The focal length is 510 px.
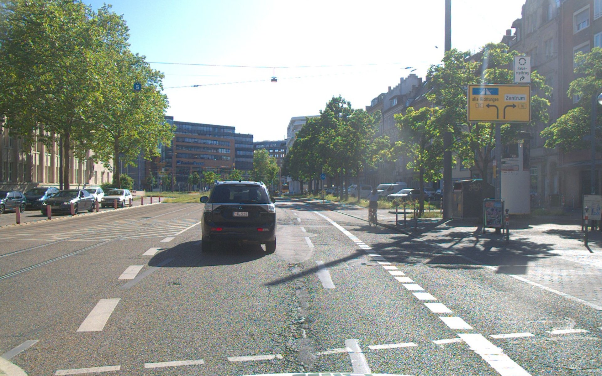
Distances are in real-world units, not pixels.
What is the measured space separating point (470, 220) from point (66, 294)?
18.9 metres

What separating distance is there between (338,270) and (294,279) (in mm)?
1278

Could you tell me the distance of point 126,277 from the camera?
28.3 ft

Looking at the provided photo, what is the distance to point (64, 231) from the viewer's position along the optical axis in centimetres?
1844

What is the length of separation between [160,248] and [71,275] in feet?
13.6

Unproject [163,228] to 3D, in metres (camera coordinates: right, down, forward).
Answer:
(-5.50, 1.61, 19.61)

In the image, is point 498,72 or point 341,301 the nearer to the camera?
point 341,301

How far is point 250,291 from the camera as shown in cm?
760

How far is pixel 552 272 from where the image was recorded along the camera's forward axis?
31.5ft

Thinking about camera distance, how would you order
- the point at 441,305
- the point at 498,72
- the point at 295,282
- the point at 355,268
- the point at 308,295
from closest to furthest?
the point at 441,305
the point at 308,295
the point at 295,282
the point at 355,268
the point at 498,72

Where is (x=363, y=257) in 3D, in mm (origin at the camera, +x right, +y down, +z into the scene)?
(1324, 1587, 11617)

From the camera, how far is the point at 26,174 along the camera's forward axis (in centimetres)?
5814

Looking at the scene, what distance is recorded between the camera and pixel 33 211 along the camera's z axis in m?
36.7

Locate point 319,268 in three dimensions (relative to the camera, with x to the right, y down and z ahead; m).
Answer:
(0.27, 1.54, 9.79)

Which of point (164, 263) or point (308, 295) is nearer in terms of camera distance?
point (308, 295)

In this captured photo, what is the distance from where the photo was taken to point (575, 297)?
7335mm

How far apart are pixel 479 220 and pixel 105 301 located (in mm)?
17852

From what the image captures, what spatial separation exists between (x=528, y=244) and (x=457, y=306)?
8983 mm

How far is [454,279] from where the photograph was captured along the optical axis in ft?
28.6

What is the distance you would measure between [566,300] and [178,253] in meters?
8.30

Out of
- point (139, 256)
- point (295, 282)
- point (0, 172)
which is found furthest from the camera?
point (0, 172)

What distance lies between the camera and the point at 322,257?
459 inches

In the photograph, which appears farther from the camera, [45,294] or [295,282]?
[295,282]
